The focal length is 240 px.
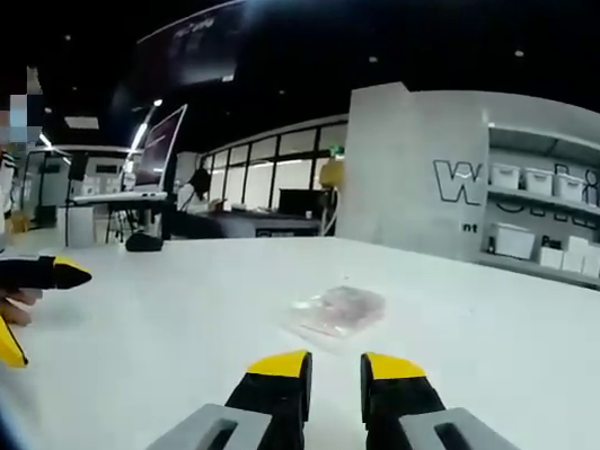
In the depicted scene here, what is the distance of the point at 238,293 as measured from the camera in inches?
12.26

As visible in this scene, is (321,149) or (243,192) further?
(243,192)

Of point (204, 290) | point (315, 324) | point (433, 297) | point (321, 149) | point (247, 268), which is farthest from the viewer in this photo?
point (321, 149)

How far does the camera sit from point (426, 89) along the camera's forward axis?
2235 mm

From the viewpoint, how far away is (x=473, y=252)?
1.966 metres

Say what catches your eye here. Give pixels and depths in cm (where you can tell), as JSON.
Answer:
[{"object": "white table", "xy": [495, 346], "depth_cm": 16.9}, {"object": "clear resealable bag", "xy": [337, 310]}]

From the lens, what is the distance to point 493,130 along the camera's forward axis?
4.612 feet

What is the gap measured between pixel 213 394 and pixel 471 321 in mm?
309

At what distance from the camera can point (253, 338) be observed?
20.0cm

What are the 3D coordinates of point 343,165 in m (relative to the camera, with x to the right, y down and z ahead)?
(0.473, -0.672, 2.601)

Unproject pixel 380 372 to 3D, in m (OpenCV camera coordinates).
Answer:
(0.031, 0.059, 0.079)

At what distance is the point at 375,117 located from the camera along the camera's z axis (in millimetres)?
2614

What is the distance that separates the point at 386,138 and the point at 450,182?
0.896 meters

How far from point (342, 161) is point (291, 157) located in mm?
1802

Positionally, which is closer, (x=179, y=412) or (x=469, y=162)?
(x=179, y=412)

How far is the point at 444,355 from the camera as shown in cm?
17.0

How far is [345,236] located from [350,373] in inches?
107.50

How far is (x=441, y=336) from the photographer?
0.684 feet
